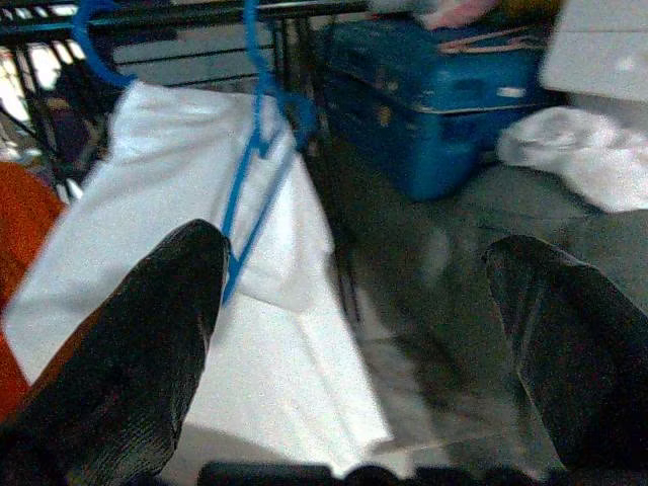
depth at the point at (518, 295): 8.8 cm
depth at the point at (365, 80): 85.4 cm
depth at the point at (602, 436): 6.3 cm
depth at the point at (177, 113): 36.7 cm
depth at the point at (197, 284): 8.2 cm
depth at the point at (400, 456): 82.2 cm
